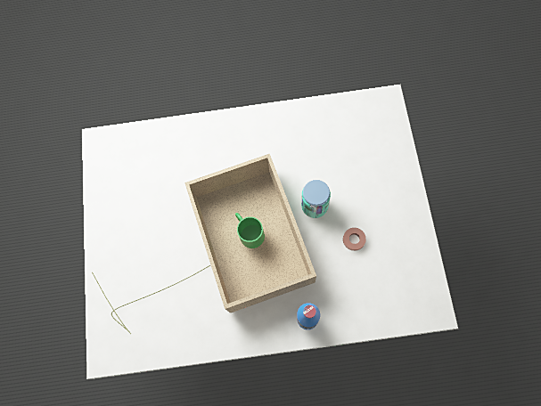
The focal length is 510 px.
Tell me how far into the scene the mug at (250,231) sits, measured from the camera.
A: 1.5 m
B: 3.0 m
A: 1.5 m
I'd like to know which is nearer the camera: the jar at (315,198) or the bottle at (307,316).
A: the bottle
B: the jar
A: the bottle
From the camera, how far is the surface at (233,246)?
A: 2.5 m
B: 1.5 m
B: 1.5 m
